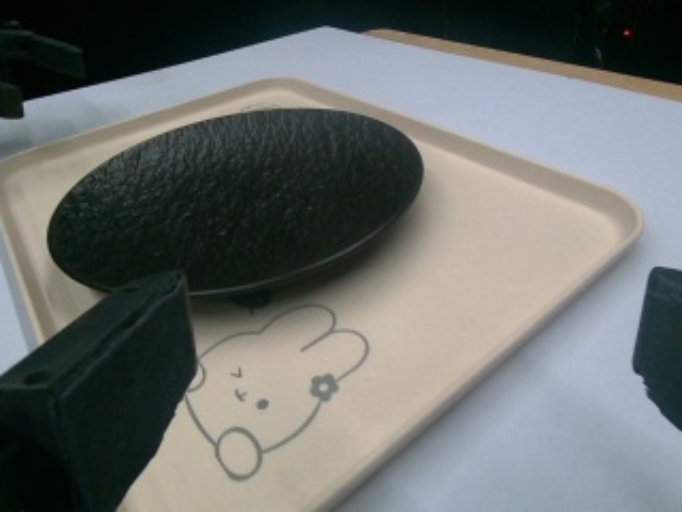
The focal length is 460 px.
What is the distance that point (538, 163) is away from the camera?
272 millimetres

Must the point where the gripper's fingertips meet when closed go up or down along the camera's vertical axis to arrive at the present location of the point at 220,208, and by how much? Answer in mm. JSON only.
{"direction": "up", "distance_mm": 37}

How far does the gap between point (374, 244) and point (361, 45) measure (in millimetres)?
422

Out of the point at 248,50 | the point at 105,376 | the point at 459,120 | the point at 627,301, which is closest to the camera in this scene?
the point at 105,376

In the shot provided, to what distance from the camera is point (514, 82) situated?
1.393 feet

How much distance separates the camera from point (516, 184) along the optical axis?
274 millimetres

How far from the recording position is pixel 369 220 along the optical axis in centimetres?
23.6

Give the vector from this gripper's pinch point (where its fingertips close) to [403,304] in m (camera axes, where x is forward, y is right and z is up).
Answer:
(0.095, 0.012, -0.013)

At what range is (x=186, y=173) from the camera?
1.009ft

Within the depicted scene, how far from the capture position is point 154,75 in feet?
1.860

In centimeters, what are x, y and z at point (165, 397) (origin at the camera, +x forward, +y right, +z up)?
(7.7, -2.9, -2.3)

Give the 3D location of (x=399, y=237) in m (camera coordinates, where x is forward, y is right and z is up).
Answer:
(0.246, 0.032, 0.010)

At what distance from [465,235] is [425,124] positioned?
0.127 m

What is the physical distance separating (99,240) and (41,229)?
8.0cm

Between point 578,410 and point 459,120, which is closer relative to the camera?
point 578,410

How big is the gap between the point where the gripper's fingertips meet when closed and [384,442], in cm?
6.6

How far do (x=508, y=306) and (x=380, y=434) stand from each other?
3.20 inches

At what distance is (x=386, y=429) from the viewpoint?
160mm

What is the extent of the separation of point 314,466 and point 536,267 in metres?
0.135

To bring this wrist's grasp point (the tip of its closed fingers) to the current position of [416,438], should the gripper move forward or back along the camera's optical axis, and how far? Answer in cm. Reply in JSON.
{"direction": "forward", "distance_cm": 4.7}

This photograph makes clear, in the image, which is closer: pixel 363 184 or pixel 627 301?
pixel 627 301

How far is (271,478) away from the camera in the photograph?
15.2 cm

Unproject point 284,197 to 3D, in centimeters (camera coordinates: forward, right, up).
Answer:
(27.9, -3.3, 3.5)

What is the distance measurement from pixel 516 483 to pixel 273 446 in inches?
3.19

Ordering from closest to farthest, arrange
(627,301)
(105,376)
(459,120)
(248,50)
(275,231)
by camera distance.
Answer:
(105,376), (627,301), (275,231), (459,120), (248,50)

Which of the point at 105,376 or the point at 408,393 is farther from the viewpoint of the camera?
the point at 408,393

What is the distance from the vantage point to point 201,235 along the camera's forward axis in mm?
255
